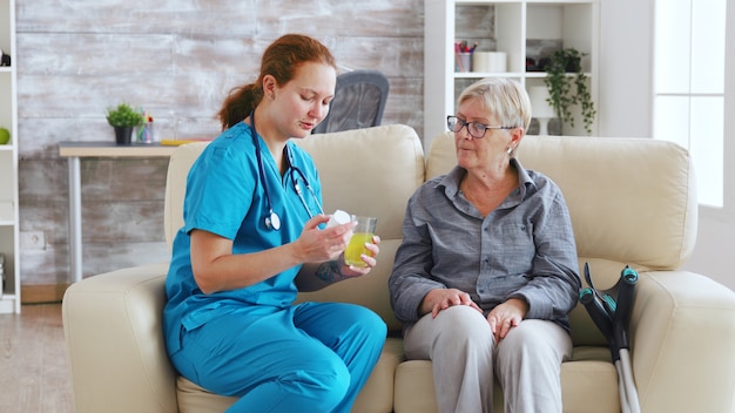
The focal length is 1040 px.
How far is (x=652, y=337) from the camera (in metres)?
2.29

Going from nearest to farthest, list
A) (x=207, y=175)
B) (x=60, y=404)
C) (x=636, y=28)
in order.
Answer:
(x=207, y=175) → (x=60, y=404) → (x=636, y=28)

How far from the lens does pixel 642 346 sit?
2.31 meters

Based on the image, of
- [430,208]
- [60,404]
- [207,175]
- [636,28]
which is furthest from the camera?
[636,28]

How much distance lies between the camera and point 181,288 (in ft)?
7.54

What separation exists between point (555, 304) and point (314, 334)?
0.58m

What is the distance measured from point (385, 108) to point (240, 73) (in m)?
0.78

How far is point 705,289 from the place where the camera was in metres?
2.35

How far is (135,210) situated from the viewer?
5.24m

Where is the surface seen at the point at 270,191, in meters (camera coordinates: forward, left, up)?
(2.31, 0.22, 0.03)

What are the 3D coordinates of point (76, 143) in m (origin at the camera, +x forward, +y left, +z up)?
(4.99, 1.40, 0.30)

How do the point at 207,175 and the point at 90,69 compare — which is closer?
the point at 207,175

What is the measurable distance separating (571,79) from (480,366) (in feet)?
11.3

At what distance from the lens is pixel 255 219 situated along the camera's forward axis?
228 cm

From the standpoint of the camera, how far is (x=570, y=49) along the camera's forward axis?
5.46 metres

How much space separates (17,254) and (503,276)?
3044 mm

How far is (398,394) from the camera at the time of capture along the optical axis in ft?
7.75

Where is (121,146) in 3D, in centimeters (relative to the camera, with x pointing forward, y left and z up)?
(479, 113, 28)

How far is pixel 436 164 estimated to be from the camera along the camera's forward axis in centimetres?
283

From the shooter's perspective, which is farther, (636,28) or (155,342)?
(636,28)

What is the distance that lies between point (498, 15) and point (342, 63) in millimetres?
882

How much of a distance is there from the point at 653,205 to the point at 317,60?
3.29ft
